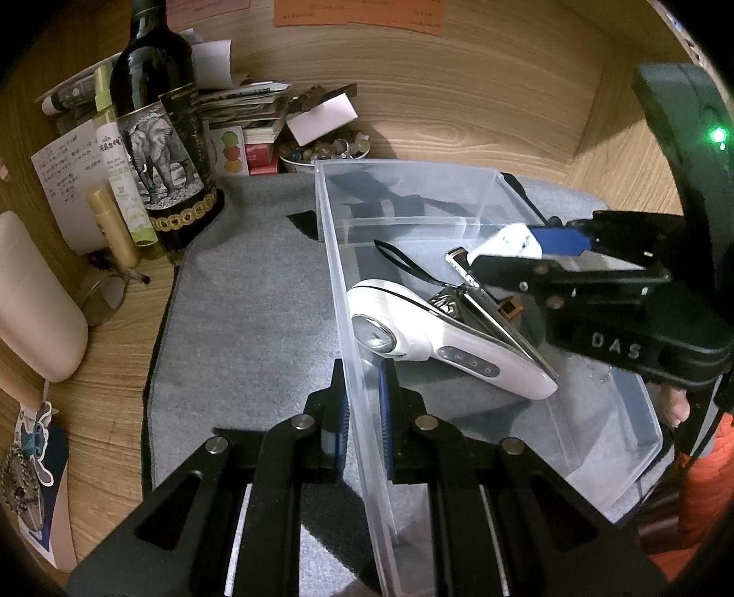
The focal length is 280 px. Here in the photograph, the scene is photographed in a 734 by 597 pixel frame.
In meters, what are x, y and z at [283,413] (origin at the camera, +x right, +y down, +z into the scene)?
(-0.050, 0.069, 0.152)

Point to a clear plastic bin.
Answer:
[459, 170]

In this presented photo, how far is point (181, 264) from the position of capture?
0.636 ft

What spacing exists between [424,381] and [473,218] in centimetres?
16.8

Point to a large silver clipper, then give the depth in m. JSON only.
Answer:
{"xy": [500, 317], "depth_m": 0.190}

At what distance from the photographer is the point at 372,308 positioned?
15.6cm

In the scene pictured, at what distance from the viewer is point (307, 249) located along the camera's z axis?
0.237 m

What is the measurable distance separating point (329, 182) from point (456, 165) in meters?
0.106

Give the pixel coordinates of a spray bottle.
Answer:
(117, 161)

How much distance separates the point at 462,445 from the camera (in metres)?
0.065

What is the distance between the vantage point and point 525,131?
0.354m

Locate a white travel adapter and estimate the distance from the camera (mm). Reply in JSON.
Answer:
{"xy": [509, 241], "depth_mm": 155}

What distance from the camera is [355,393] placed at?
0.305 feet

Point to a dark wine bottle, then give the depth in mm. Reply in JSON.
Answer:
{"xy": [161, 152], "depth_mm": 140}

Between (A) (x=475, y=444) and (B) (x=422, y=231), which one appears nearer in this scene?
(A) (x=475, y=444)

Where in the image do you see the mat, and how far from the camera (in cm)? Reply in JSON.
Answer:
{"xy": [248, 312], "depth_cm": 19.4}

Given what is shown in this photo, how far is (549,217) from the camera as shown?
0.304 meters

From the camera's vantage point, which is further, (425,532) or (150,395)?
(150,395)

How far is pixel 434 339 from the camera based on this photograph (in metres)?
0.155

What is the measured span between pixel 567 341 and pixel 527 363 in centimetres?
7.2

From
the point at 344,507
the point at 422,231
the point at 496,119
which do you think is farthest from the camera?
the point at 496,119

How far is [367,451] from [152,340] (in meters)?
0.203

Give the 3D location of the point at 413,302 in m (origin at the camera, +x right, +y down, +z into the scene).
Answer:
(0.026, 0.003, 0.159)
